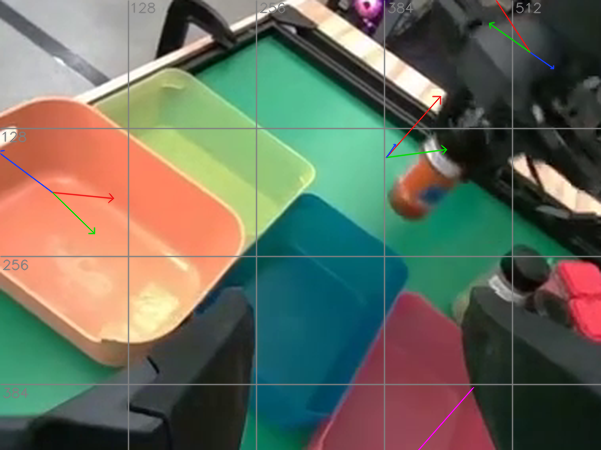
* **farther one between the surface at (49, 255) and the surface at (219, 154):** the surface at (219, 154)
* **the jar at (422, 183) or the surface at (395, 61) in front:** the jar at (422, 183)
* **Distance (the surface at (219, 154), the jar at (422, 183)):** 222 mm
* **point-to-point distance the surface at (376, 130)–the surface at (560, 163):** 391 mm
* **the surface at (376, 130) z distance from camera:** 722 mm
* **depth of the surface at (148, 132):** 539 mm
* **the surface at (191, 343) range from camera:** 79 mm
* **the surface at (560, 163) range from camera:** 348 mm
